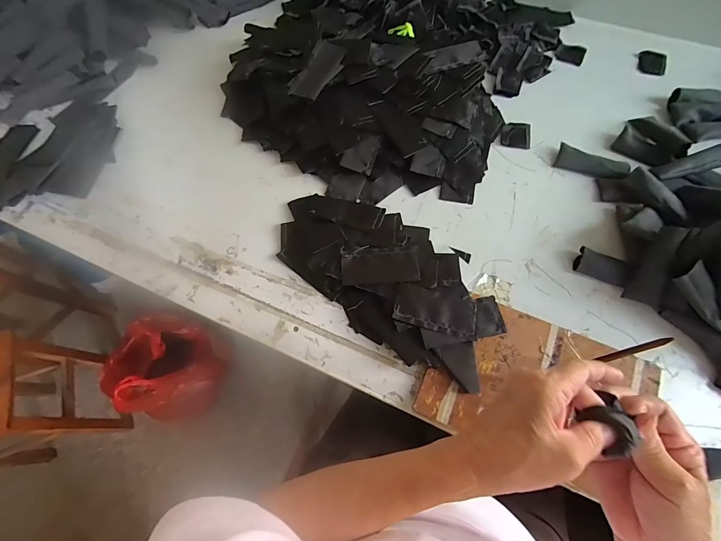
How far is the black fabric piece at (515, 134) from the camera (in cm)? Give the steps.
Opposite edges: (500, 136), (530, 136)
True span ≈ 5.4 cm
Span in the image = 530 - 500 = 30 px
Focal length ≈ 340 px
Depth = focal length * true span / span in the image = 340 * 5.4 / 30 = 61.2 cm
